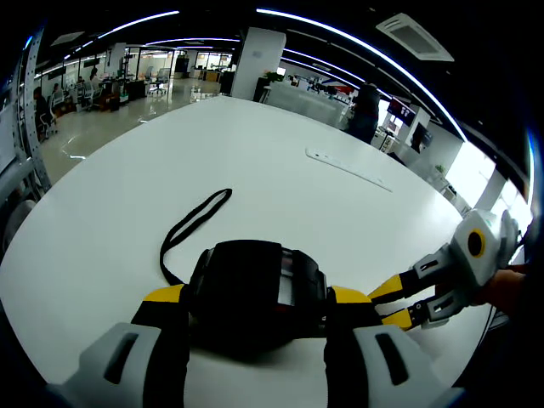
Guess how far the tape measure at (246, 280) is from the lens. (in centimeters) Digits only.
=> 7.3
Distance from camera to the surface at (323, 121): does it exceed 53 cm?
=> yes
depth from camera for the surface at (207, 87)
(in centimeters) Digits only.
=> 431.7
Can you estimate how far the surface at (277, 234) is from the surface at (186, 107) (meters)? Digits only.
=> 0.592
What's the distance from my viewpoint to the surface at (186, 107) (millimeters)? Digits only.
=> 535
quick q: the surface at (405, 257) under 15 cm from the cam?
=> no
